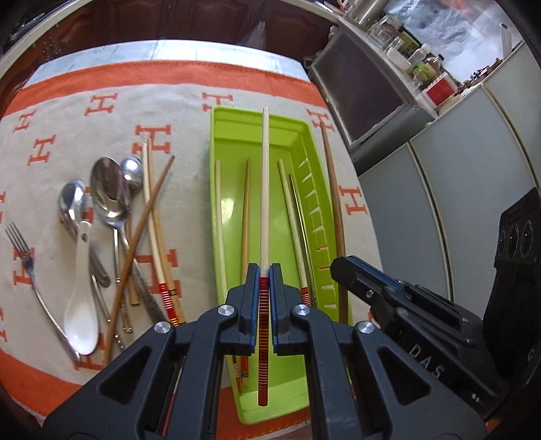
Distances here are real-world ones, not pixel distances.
Point <296, 47> and point <155, 142> sit about 99.3 cm from each other.
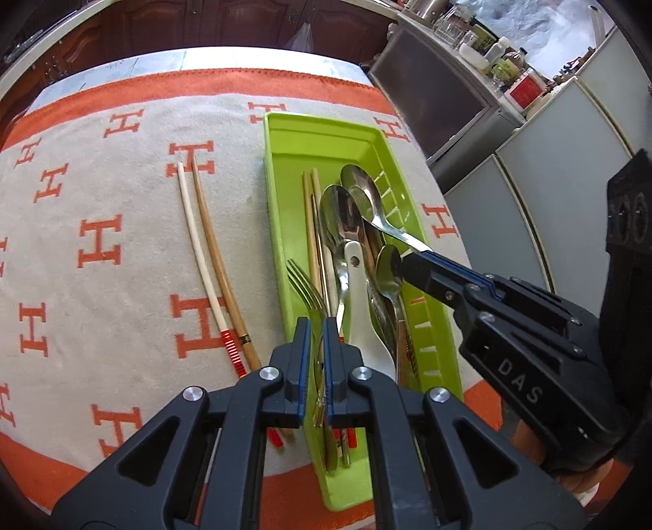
Point <430, 73> and point <210, 120> sit about 74.9 cm from each other.
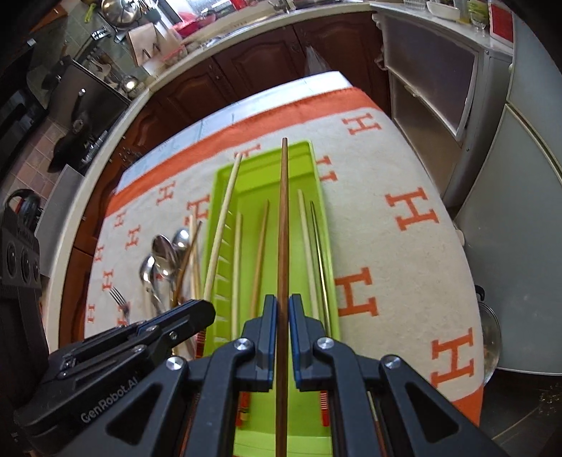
Point <411, 238> and point <205, 303> sit about 18.5 cm from each other.
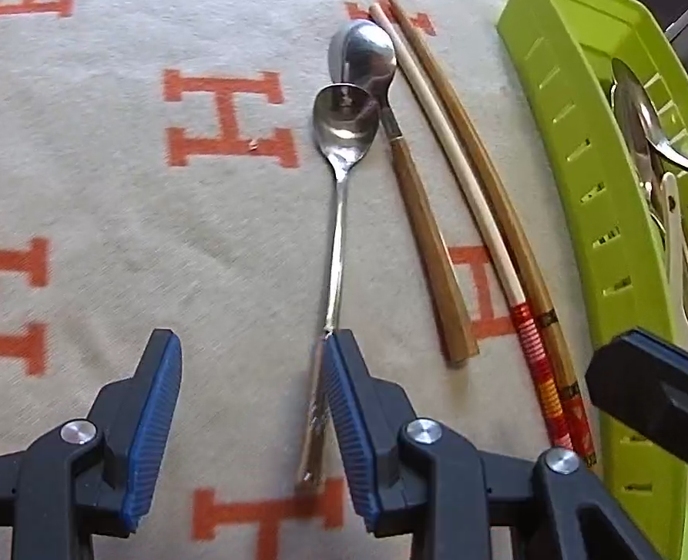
Point <186, 413> and point <217, 299> sit about 3.7 cm from each other.
